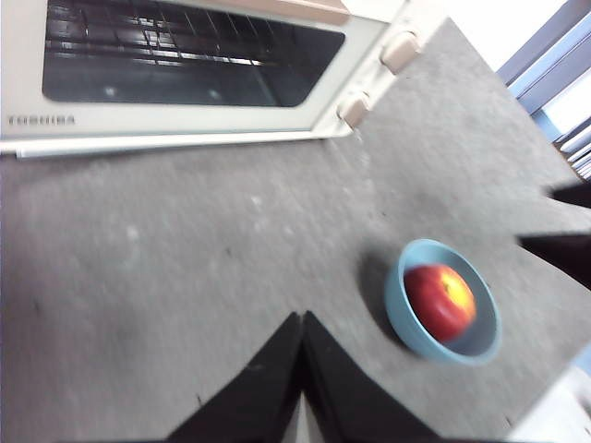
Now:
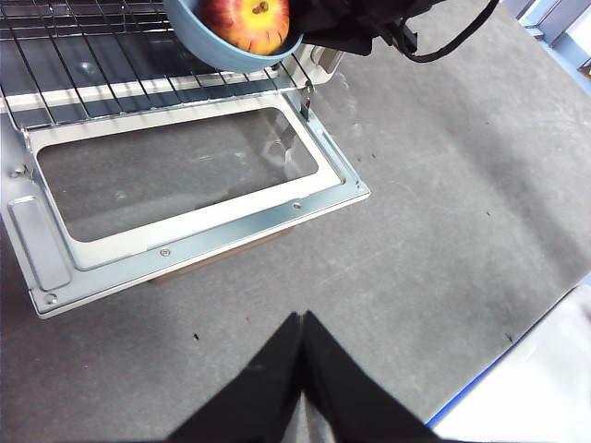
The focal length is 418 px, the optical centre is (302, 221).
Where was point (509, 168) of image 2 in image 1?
[507, 240]
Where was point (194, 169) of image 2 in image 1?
[208, 210]
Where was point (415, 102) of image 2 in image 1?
[422, 165]
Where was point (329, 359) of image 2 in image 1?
on the gripper
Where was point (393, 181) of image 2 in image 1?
[402, 242]
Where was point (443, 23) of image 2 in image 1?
[449, 91]
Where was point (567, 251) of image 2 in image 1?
[560, 330]
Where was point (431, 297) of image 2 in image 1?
[435, 370]
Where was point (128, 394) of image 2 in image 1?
out of view
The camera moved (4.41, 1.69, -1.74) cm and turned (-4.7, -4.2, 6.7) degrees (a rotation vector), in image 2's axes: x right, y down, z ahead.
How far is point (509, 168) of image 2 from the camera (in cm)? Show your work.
In image 1: (507, 240)
Lens distortion: small
Without the rotation = (507, 240) rotated by (4.7, 4.2, -6.7) degrees = (546, 179)
Parallax in x = 546 - 509 = 37 px
Pixels from centre = 546 - 302 = 244 px
Depth = (focal length * move right - pixels from centre * move ahead) / parallax = (418 * 4.41 - 244 * (-1.74)) / 37 = (1843.38 - (-424.56)) / 37 = 2267.94 / 37 = 61.3 cm
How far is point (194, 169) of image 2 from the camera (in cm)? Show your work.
In image 1: (208, 210)
Lens distortion: small
Without the rotation = (208, 210) rotated by (4.7, 4.2, -6.7) degrees = (237, 185)
Parallax in x = 237 - 194 = 43 px
Pixels from centre = 237 - 302 = -65 px
Depth = (focal length * move right - pixels from centre * move ahead) / parallax = (418 * 4.41 - (-65) * (-1.74)) / 43 = (1843.38 - 113.1) / 43 = 1730.28 / 43 = 40.2 cm
